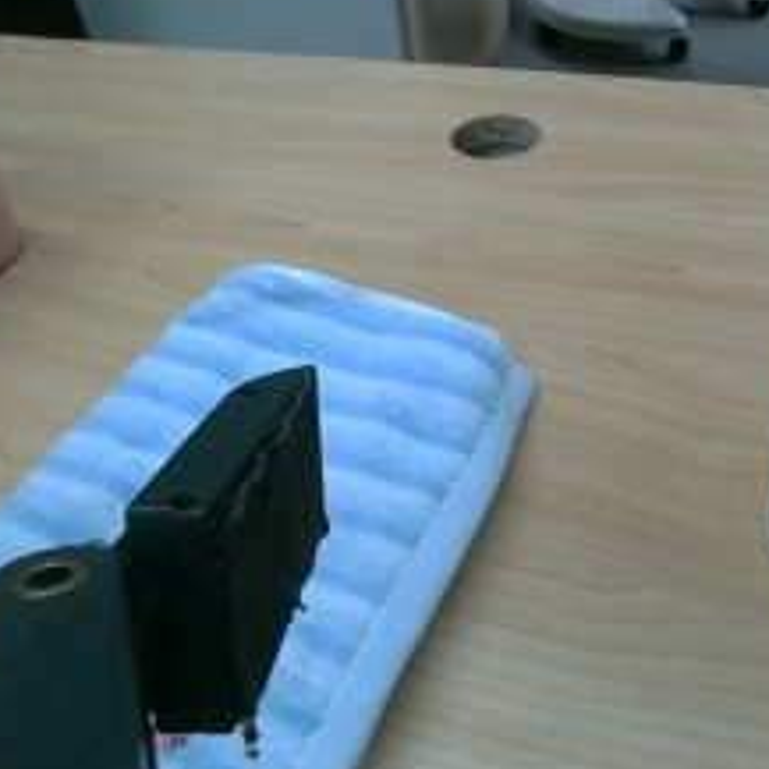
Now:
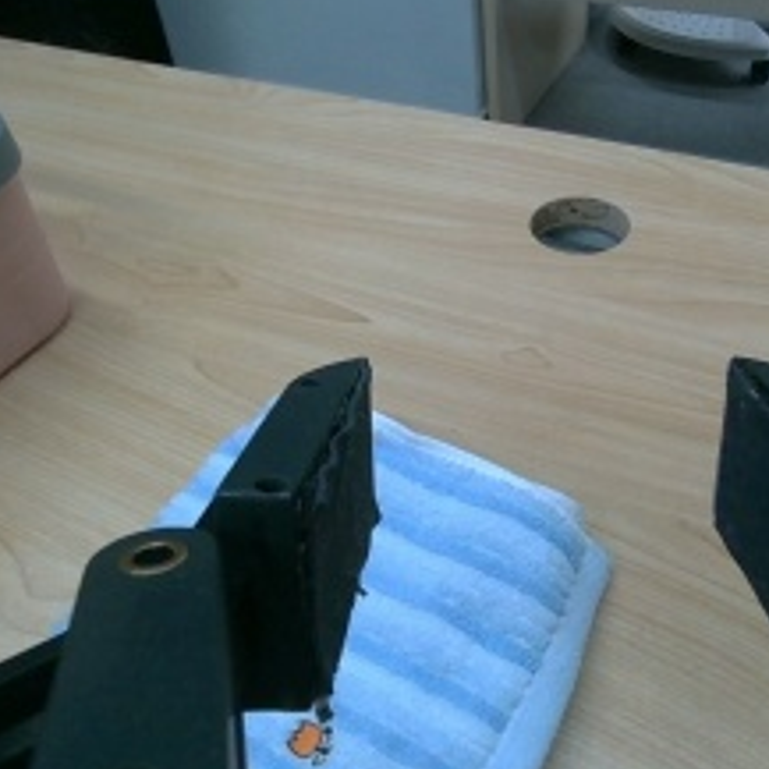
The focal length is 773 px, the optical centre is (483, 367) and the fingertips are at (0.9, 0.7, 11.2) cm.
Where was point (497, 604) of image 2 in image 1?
[433, 407]
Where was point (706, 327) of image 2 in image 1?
[614, 204]
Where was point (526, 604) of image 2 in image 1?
[459, 404]
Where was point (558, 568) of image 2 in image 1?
[486, 378]
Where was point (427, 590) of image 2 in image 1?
[370, 404]
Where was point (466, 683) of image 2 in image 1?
[409, 469]
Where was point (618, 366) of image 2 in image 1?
[536, 240]
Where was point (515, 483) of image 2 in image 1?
[444, 317]
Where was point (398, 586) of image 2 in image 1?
[345, 405]
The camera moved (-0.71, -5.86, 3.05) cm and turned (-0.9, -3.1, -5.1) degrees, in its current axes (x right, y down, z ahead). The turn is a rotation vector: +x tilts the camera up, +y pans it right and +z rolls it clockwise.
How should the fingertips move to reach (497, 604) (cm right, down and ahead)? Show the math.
Same point in image 1: (433, 407)
Lens distortion: small
Without the rotation = (433, 407) rotated by (0.9, 3.1, 5.1) degrees = (472, 392)
Disparity in y = 392 - 604 = -212 px
Pixels from centre = 392 - 367 = 25 px
Depth = (focal length * move down - pixels from centre * move ahead) / disparity = (773 * (-5.86) - 25 * 3.05) / (-212) = (-4529.78 - 76.25) / (-212) = -4606.03 / (-212) = 21.7 cm
Right of the camera = (x - centre x) * depth / focal length = (497 - 483) * 21.7 / 773 = 0.4 cm
Down from the camera = (y - centre y) * depth / focal length = (604 - 367) * 21.7 / 773 = 6.7 cm
Offset = (right, down, depth) - fingertips = (0.4, 6.7, 21.7) - (0.9, 0.7, 11.2) = (-0.5, 6.0, 10.5) cm
Between the fingers? no
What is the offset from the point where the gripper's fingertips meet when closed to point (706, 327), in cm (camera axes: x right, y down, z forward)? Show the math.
Same point in image 1: (614, 204)
Lens distortion: small
Without the rotation = (614, 204) rotated by (0.9, 3.1, 5.1) degrees = (673, 204)
Disparity in y = 204 - 327 = -123 px
Pixels from centre = 204 - 367 = -163 px
Depth = (focal length * move down - pixels from centre * move ahead) / disparity = (773 * (-5.86) - (-163) * 3.05) / (-123) = (-4529.78 - (-497.15)) / (-123) = -4032.63 / (-123) = 32.8 cm
Right of the camera = (x - centre x) * depth / focal length = (706 - 483) * 32.8 / 773 = 9.5 cm
Down from the camera = (y - centre y) * depth / focal length = (327 - 367) * 32.8 / 773 = -1.7 cm
Offset = (right, down, depth) - fingertips = (9.5, -1.7, 32.8) - (0.9, 0.7, 11.2) = (8.6, -2.4, 21.6) cm
Between the fingers? no
